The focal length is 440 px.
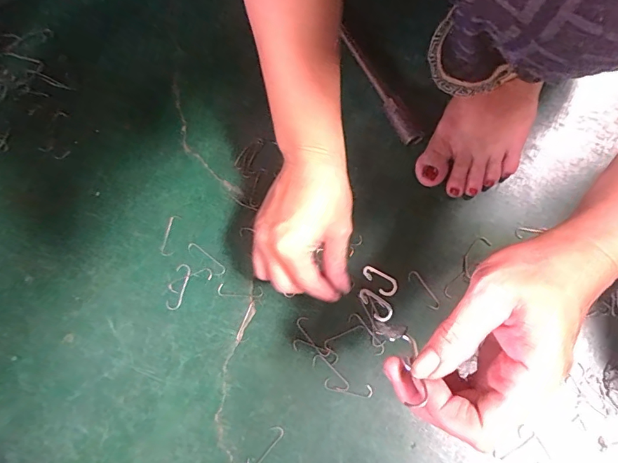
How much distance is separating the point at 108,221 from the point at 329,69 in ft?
0.875

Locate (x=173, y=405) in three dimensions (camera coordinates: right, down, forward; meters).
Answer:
(-0.121, 0.157, 0.406)

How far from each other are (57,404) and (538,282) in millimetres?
412

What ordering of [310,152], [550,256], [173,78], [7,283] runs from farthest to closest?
[173,78] > [7,283] > [310,152] > [550,256]

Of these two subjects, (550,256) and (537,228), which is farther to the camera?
(537,228)

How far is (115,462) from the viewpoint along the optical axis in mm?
399

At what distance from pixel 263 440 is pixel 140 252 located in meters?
0.208

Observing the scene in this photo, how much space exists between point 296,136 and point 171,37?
26.2 cm

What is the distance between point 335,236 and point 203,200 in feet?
0.559

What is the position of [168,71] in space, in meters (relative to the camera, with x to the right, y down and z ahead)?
(-0.149, -0.171, 0.482)

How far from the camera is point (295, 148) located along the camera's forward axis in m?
0.323

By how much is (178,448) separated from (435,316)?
26.0 cm

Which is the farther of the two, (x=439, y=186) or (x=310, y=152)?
(x=439, y=186)

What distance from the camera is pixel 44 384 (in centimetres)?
41.3

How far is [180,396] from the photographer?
1.334ft

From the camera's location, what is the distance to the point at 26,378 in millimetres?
414

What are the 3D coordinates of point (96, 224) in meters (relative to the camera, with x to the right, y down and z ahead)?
(-0.205, -0.007, 0.440)

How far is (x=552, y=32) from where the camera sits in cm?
18.6

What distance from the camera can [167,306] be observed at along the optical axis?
1.384 feet

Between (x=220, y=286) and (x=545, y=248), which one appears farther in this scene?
(x=220, y=286)

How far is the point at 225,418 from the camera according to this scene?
0.401 metres

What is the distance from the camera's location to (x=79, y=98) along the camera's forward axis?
18.56 inches

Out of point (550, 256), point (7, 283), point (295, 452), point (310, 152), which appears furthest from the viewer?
point (7, 283)
